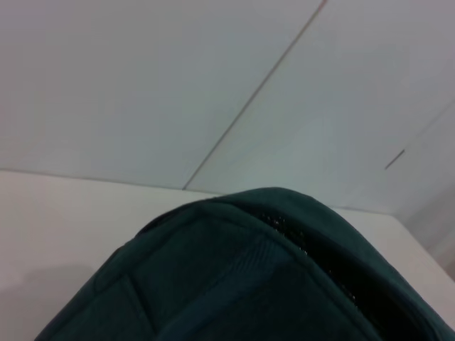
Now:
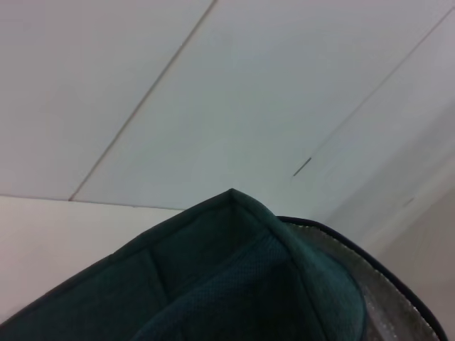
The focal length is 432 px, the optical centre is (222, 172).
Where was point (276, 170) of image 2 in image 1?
[369, 161]
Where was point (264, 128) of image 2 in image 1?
[361, 119]
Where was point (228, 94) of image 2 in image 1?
[329, 87]
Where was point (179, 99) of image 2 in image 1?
[283, 94]
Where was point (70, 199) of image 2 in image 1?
[183, 188]
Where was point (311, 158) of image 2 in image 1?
[405, 149]
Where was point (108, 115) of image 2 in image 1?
[221, 111]
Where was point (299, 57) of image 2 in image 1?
[400, 47]
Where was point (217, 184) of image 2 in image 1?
[311, 175]
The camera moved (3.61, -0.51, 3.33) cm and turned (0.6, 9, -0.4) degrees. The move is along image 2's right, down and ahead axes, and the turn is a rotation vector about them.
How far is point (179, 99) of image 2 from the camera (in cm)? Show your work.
In image 1: (283, 94)
Lens distortion: small
Without the rotation = (283, 94) rotated by (-0.6, -9, 0.4) degrees = (215, 100)
Parallax in x = 215 - 179 = 36 px
Pixels from centre = 215 - 222 = -7 px
Depth = (focal length × move right - pixels from centre × move ahead) / parallax = (432 × 3.61 - (-7) × 3.33) / 36 = (1559.52 - (-23.31)) / 36 = 1582.83 / 36 = 44.0 cm
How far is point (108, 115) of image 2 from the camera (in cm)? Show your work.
In image 1: (221, 111)
Lens distortion: small
Without the rotation = (221, 111) rotated by (-0.6, -9, 0.4) degrees = (153, 115)
Parallax in x = 153 - 108 = 45 px
Pixels from centre = 153 - 222 = -69 px
Depth = (focal length × move right - pixels from centre × move ahead) / parallax = (432 × 3.61 - (-69) × 3.33) / 45 = (1559.52 - (-229.77)) / 45 = 1789.29 / 45 = 39.8 cm
